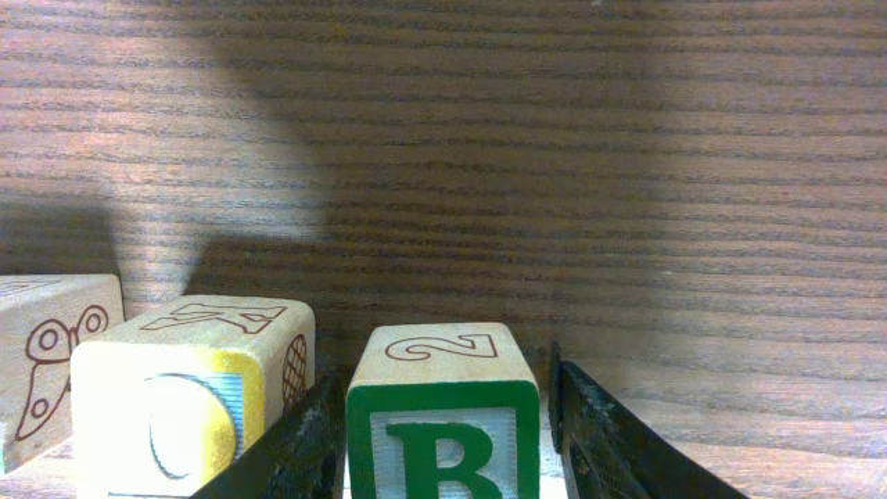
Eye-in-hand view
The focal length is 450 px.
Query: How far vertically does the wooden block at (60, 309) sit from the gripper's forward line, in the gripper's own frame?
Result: Move 1.1 inches up.
